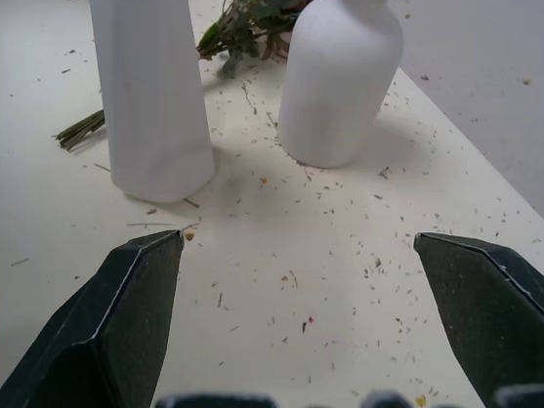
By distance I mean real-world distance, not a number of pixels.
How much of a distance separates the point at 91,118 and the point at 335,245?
21.0cm

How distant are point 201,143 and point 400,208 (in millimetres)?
163

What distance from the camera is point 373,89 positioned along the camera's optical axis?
26.1 cm

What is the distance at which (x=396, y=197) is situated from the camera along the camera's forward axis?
0.313 m

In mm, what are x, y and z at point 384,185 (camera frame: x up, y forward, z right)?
(15, 319, 92)

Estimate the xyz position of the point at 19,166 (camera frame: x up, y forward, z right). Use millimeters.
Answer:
(27, 277, -184)

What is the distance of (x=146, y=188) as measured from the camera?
26.0cm

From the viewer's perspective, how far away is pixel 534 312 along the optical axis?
6.4cm

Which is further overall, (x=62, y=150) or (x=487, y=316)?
(x=62, y=150)

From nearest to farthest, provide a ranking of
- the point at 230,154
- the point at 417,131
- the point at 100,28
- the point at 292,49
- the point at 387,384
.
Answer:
the point at 100,28
the point at 387,384
the point at 292,49
the point at 230,154
the point at 417,131

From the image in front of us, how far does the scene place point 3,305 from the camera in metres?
0.220

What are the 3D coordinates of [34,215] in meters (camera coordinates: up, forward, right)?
(-0.008, 0.256, -0.159)

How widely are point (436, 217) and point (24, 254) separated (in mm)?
294

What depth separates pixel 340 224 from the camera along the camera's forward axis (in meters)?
0.289

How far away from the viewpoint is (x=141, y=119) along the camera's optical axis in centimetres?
21.7

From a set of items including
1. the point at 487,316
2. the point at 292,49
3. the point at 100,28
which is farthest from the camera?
the point at 292,49

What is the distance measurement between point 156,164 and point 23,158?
118mm

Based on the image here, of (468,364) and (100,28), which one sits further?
(100,28)

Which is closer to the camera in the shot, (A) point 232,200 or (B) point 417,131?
(A) point 232,200

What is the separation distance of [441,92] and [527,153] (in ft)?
0.340

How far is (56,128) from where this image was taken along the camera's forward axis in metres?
0.304

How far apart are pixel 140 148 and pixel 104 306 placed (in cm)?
18.4

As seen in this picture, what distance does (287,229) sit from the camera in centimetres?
28.0
